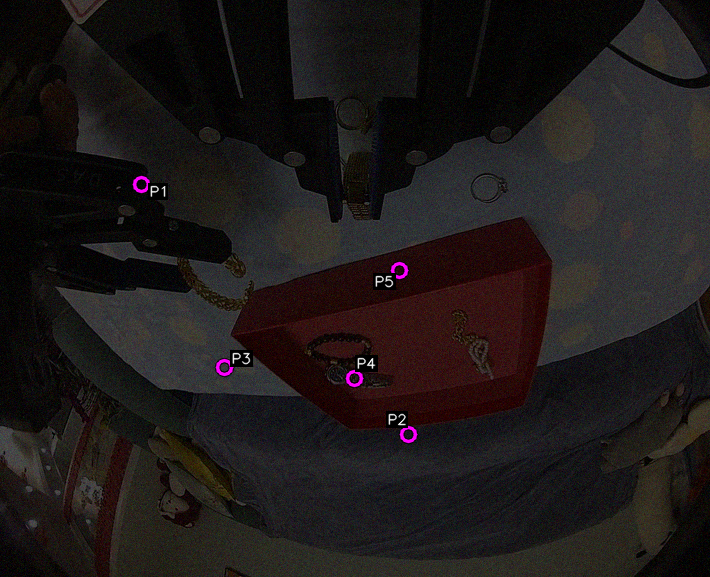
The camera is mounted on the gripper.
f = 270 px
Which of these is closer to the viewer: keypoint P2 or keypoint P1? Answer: keypoint P1
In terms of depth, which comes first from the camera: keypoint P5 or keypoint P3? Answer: keypoint P5
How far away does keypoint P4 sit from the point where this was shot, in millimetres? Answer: around 314 mm
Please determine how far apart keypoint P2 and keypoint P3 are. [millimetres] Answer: around 558 mm
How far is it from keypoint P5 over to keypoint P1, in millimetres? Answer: around 152 mm
